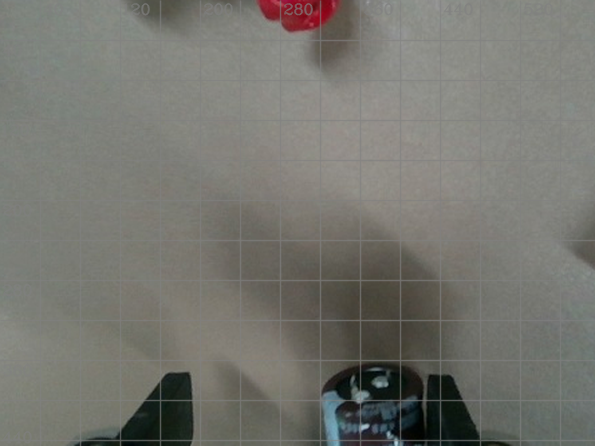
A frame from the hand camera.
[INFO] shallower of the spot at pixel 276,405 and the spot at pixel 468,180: The spot at pixel 468,180
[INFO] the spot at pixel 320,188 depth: 0.161 metres
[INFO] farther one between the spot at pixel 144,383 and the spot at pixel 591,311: The spot at pixel 144,383
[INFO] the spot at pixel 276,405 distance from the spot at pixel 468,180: 0.099 metres
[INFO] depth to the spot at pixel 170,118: 0.167 metres
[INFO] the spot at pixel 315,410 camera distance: 0.177 metres
